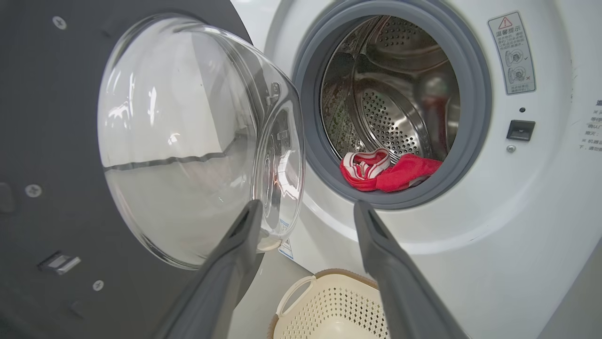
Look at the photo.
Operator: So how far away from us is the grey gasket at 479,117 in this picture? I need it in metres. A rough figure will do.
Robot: Its depth is about 0.27 m.
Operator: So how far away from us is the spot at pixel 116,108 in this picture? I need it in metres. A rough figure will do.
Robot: Its depth is about 0.17 m.
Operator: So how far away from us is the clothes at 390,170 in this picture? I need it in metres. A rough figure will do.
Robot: Its depth is about 0.46 m.
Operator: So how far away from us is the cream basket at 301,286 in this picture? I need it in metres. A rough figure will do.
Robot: Its depth is about 0.49 m.
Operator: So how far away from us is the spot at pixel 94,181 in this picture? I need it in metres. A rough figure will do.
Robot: Its depth is about 0.16 m.
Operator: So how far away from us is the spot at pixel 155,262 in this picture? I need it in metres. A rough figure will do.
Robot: Its depth is about 0.21 m.
